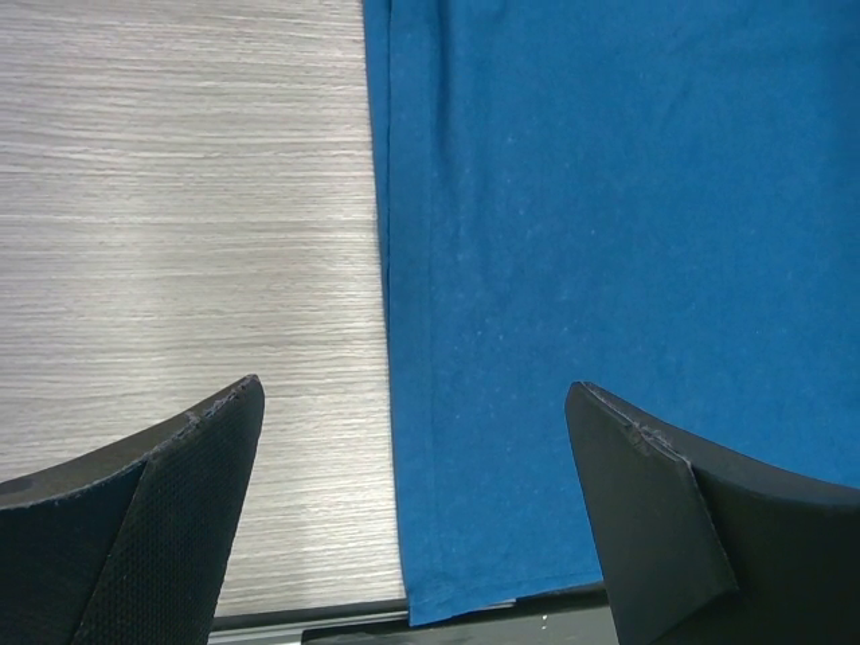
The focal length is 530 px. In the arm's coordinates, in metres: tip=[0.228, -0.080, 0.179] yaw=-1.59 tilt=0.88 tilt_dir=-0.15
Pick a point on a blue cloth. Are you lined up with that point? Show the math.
Blue cloth: pixel (620, 187)
Spot straight below the gripper: (379, 353)
Offset right in the picture ≈ 0.151 m
Offset up in the picture ≈ 0.103 m
Picture right, in the arm's axes = (cos(yaw), sin(yaw)) = (cos(-1.59), sin(-1.59)) = (-0.019, -1.000)
Picture up, in the arm's axes = (-sin(yaw), cos(yaw)) = (1.000, -0.019)
Move = offset right × picture right + offset up × picture up = 0.151 × (-0.019, -1.000) + 0.103 × (1.000, -0.019) = (0.100, -0.153) m
New position = tip + move = (0.228, -0.080) + (0.100, -0.153) = (0.328, -0.233) m
Length of the move = √(0.100² + (-0.153)²) = 0.183 m
Lined up (within 0.02 m)? 0.183 ≥ 0.02, so no
